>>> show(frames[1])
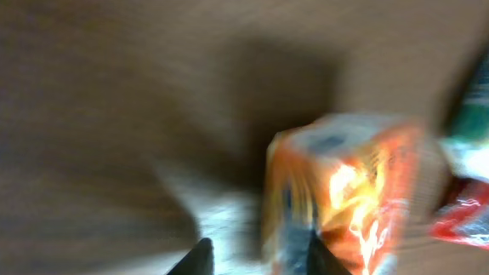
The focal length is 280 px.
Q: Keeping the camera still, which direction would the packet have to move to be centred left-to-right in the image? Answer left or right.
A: left
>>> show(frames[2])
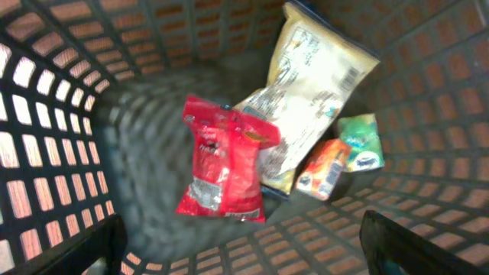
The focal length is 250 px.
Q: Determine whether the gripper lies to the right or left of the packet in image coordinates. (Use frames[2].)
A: left
